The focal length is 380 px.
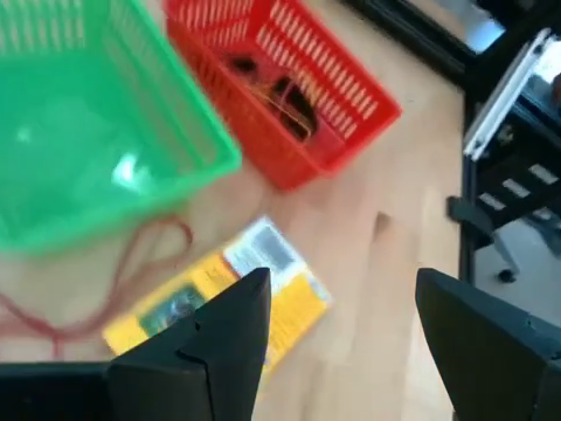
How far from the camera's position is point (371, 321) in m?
0.257

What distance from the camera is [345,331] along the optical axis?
245mm

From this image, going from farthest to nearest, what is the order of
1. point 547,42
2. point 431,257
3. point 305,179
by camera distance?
point 547,42, point 431,257, point 305,179

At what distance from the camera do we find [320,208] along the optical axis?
284mm

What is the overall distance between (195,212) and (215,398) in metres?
0.186

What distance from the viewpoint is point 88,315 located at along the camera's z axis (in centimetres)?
19.3

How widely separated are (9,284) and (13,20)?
0.488 feet

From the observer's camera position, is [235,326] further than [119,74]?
No

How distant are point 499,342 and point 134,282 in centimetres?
18.6

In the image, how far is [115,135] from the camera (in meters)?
0.242

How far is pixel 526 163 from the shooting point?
0.502 m

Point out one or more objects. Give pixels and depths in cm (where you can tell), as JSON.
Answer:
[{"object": "thin red rubber band", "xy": [48, 331]}, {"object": "packet", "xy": [293, 306], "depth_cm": 22.5}]

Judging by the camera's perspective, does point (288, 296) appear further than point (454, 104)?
No

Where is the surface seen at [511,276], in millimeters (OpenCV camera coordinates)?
(992, 284, 1542)

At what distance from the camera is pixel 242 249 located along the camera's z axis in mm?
229

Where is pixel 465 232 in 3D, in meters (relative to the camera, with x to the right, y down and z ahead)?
(0.175, 0.020, 0.343)

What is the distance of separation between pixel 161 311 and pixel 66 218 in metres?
0.073

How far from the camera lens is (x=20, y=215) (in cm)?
20.1
